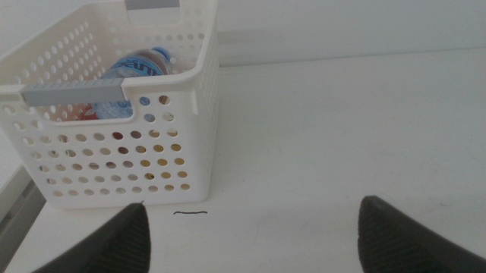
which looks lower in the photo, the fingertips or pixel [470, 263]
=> Pixel [470, 263].
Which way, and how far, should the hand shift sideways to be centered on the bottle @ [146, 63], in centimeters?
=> Left 10.7 centimeters.
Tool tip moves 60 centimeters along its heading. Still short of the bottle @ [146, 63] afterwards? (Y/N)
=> N.
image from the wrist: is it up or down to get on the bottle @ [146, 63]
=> Up.
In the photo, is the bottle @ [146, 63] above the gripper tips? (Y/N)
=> Y.
